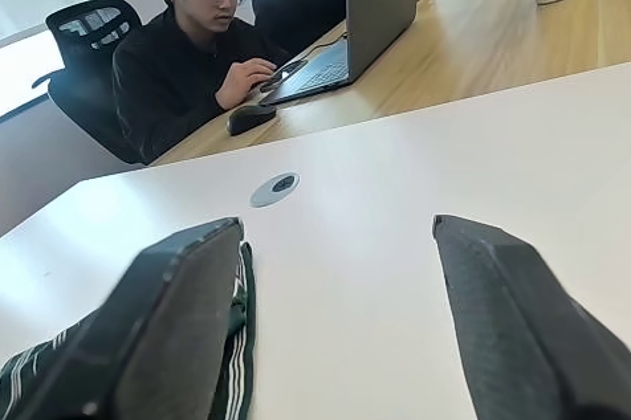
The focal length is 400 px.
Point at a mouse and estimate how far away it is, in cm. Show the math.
Location: (247, 118)
Opposite edges: (228, 126), (271, 106)
Apparent span = sqrt((271 - 228)^2 + (126 - 106)^2) = 47 px
True span: about 8.8 cm
Depth = focal length * true span / apparent span = 400 * 8.8 / 47 = 74.9 cm
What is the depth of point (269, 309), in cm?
27.4
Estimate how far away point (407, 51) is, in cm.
68.2
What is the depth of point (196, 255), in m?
0.077
